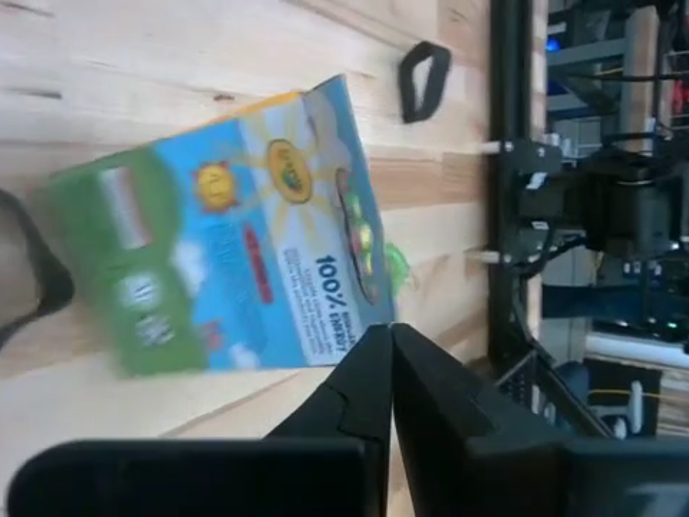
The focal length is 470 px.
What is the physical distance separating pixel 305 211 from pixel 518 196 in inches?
14.79

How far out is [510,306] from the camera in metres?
0.480

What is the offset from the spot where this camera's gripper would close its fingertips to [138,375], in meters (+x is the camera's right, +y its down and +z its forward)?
(-0.094, 0.027, 0.078)

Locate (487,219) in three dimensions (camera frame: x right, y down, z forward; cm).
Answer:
(14.6, -4.0, 47.4)

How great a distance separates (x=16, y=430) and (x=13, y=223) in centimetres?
7.1

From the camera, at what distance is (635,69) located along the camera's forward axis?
1.497 meters

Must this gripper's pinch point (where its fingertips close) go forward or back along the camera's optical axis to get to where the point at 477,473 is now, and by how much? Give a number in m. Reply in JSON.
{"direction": "back", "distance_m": 0.055}

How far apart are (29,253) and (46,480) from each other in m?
0.151

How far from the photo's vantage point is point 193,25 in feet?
0.666

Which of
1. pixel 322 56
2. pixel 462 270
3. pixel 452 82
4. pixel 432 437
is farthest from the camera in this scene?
pixel 462 270

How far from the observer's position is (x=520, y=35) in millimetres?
478

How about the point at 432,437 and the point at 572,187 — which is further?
the point at 572,187

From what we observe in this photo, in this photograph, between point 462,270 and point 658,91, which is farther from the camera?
point 658,91

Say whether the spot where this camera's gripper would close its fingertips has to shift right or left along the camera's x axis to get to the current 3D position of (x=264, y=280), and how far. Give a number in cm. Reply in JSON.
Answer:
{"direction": "left", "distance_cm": 3.6}

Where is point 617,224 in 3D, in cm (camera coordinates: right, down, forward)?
(23.8, -2.9, 39.8)

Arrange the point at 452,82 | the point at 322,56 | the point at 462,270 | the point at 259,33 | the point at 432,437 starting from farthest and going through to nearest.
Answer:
the point at 462,270
the point at 452,82
the point at 322,56
the point at 259,33
the point at 432,437

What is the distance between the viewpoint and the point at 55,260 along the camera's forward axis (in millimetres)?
162

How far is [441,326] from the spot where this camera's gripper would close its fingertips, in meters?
0.311

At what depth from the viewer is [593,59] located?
5.424 ft

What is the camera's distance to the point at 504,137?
457 millimetres

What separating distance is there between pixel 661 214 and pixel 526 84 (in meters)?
0.198

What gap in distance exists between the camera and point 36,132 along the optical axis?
159 millimetres

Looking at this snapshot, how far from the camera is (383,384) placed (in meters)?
0.074

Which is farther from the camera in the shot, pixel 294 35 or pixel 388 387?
pixel 294 35

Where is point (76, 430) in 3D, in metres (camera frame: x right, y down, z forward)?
(-0.101, 0.065, 0.174)

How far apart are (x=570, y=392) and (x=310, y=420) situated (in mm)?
469

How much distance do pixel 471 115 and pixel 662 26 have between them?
1.606 meters
